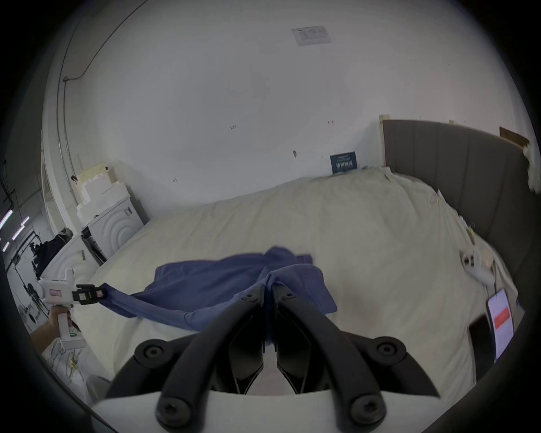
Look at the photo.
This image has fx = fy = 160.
### What's the distance to pixel (340,106) from the camera position?
0.782 m

### Is pixel (267,247) set back farther from the camera than pixel (240,328)?
yep

### Verify: pixel (152,209) has smaller depth from the camera than pixel (295,162).
nope

### At what distance from the camera does pixel (287,128) appear?
0.902 m

### How far does pixel (326,170) lie from the point of view of this shot?
1.006 m

